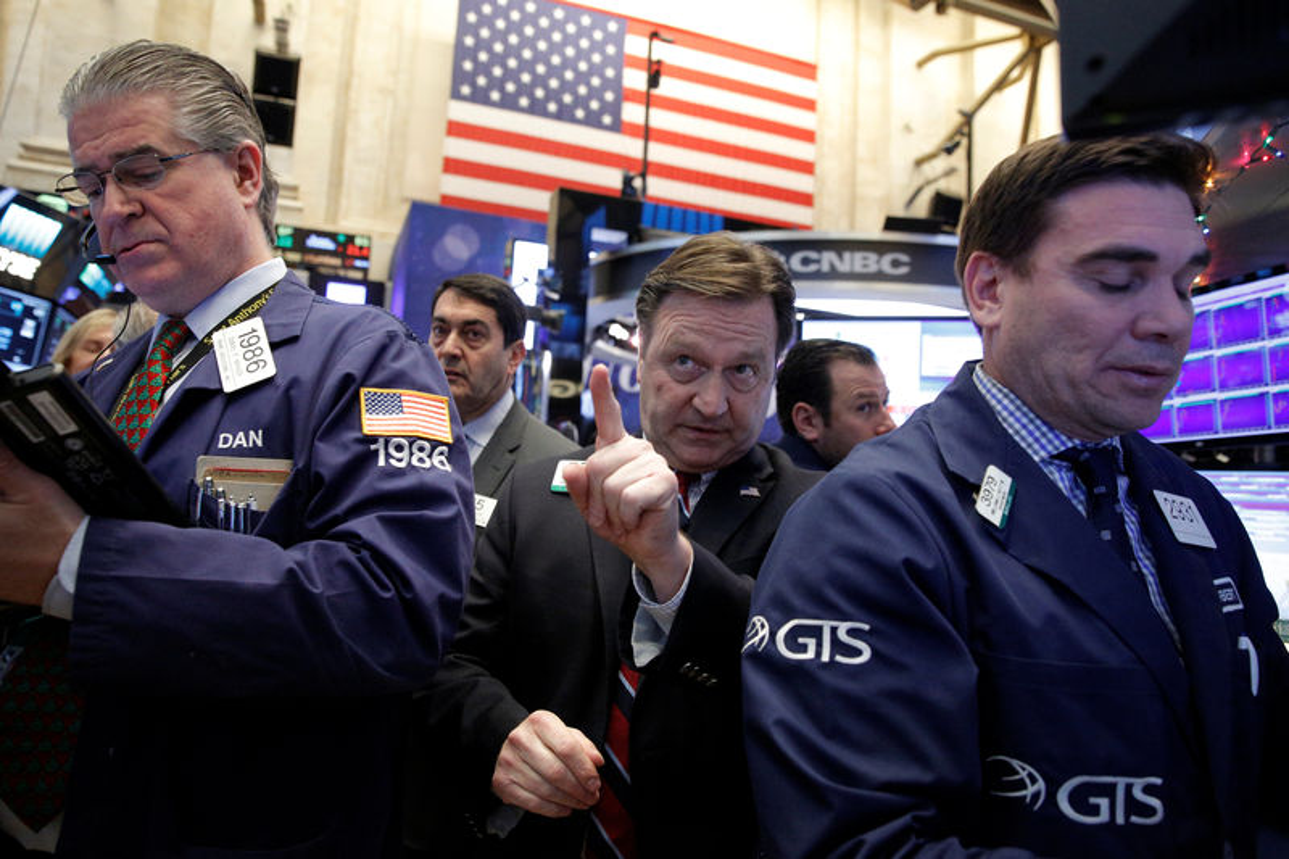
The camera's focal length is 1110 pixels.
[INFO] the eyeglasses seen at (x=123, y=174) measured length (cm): 16
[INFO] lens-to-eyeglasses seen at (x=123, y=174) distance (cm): 104
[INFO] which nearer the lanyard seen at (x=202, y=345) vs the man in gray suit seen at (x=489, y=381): lanyard
